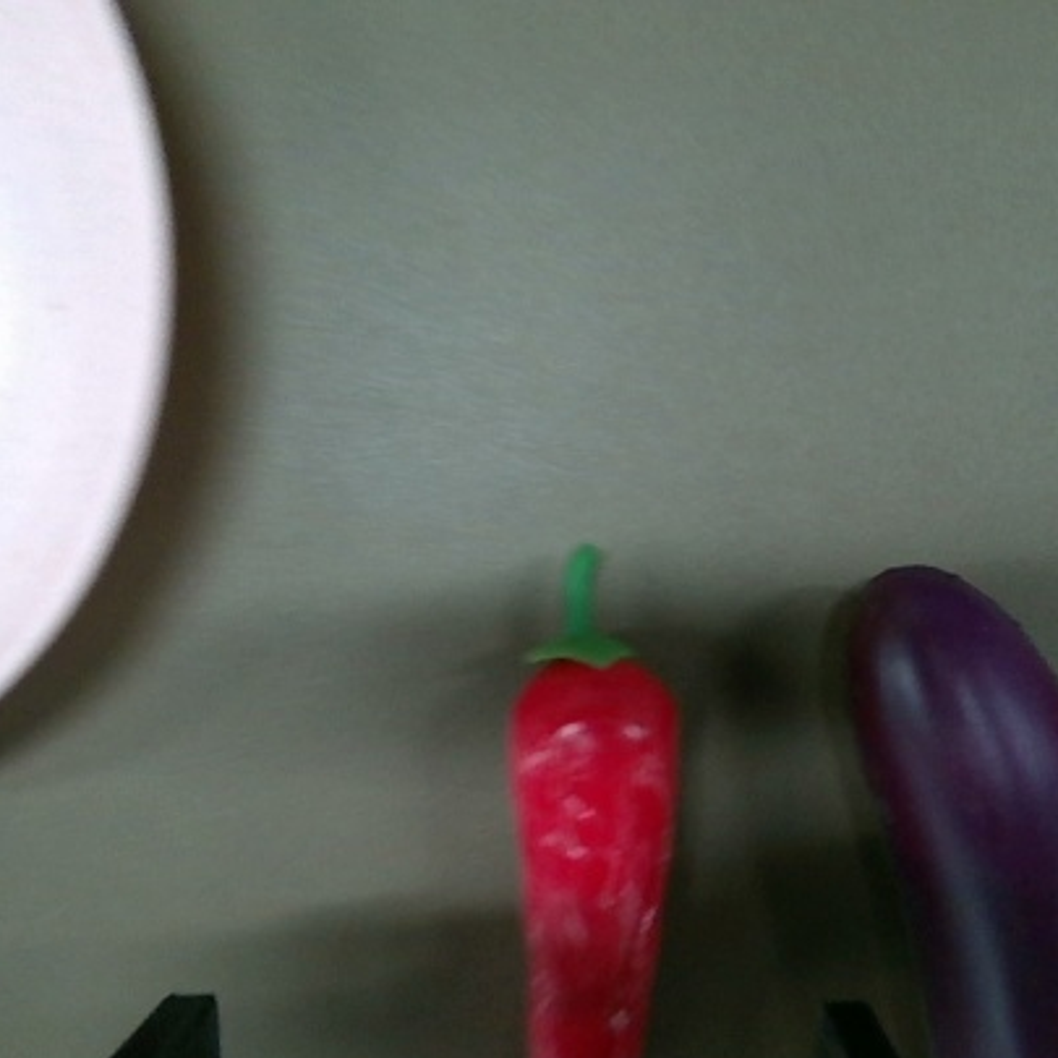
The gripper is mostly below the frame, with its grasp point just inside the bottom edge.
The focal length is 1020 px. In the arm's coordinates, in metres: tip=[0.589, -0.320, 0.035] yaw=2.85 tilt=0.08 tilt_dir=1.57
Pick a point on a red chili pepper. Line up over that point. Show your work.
Red chili pepper: at (594, 886)
Going straight down, the gripper lands at: (526, 965)
Offset right in the image ≈ 0.013 m
Offset up in the image ≈ 0.017 m
Image right, in the arm's axes = (cos(yaw), sin(yaw)) = (cos(2.85), sin(2.85)) = (-0.958, 0.287)
Image up, in the arm's axes = (-sin(yaw), cos(yaw)) = (-0.287, -0.958)
Move = offset right × image right + offset up × image up = 0.013 × (-0.958, 0.287) + 0.017 × (-0.287, -0.958) = (-0.017, -0.013) m
Goal = tip + move = (0.589, -0.320) + (-0.017, -0.013) = (0.572, -0.333) m
Length of the move = √((-0.017)² + (-0.013)²) = 0.021 m
Lined up before moving (within 0.02 m)? 0.021 ≥ 0.02, so no
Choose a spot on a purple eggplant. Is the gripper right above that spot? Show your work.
Purple eggplant: at (1009, 865)
Going straight down, the gripper lands at: (526, 965)
Offset right in the image ≈ 0.084 m
Offset up in the image ≈ 0.021 m
Image right, in the arm's axes = (cos(yaw), sin(yaw)) = (cos(2.85), sin(2.85)) = (-0.958, 0.287)
Image up, in the arm's axes = (-sin(yaw), cos(yaw)) = (-0.287, -0.958)
Move = offset right × image right + offset up × image up = 0.084 × (-0.958, 0.287) + 0.021 × (-0.287, -0.958) = (-0.086, 0.004) m
Goal = tip + move = (0.589, -0.320) + (-0.086, 0.004) = (0.503, -0.316) m
Length of the move = √((-0.086)² + 0.004²) = 0.086 m
Lined up (within 0.02 m)? 0.086 ≥ 0.02, so no
